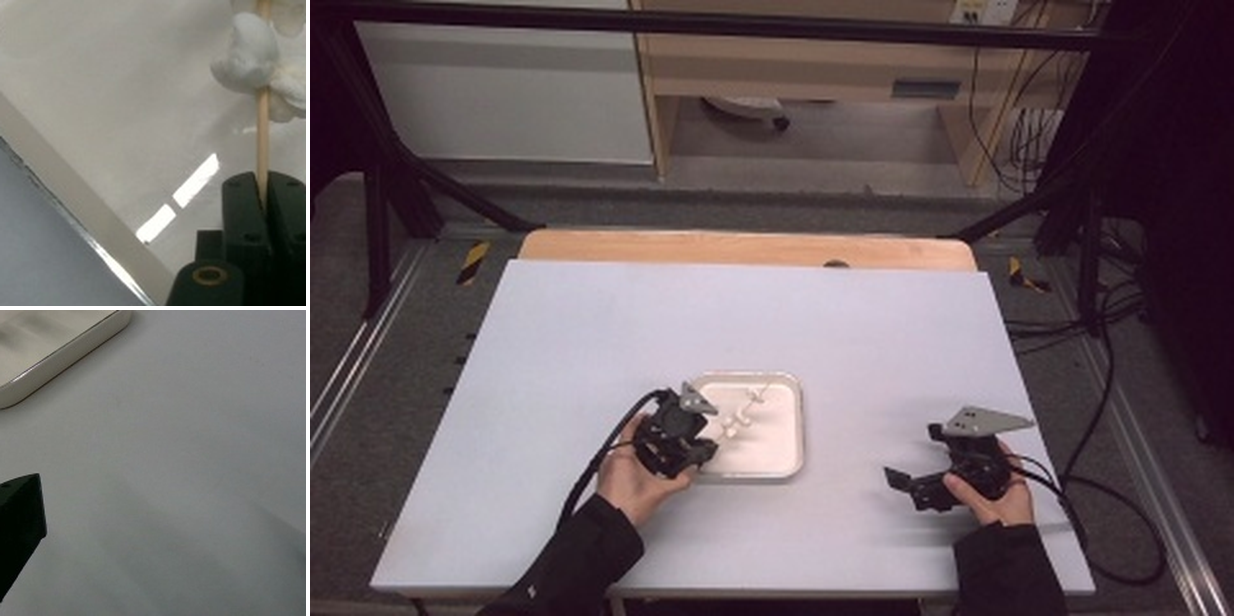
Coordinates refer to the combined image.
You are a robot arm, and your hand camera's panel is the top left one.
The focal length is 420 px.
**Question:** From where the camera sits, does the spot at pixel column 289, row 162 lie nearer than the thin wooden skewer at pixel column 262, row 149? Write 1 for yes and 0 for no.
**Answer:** 0

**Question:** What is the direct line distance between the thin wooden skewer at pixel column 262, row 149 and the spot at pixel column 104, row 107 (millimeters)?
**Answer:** ~54 millimetres

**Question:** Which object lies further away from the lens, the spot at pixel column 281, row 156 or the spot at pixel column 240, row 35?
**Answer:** The spot at pixel column 281, row 156

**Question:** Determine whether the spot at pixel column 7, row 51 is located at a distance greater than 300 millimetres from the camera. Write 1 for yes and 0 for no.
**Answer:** 0

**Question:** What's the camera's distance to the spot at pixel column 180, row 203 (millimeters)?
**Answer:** ~118 millimetres

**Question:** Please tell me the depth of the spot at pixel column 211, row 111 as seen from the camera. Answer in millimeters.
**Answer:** ~126 millimetres

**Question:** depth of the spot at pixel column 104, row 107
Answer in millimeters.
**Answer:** ~130 millimetres

